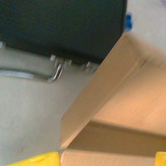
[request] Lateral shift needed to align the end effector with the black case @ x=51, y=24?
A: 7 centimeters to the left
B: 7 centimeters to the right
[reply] A: 7 centimeters to the left
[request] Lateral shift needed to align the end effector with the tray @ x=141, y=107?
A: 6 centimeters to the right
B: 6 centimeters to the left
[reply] A: 6 centimeters to the right
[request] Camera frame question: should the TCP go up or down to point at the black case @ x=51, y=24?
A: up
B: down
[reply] A: up
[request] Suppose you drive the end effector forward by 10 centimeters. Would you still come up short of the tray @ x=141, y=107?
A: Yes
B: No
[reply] A: Yes
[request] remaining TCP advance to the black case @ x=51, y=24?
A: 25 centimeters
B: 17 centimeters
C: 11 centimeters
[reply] B: 17 centimeters
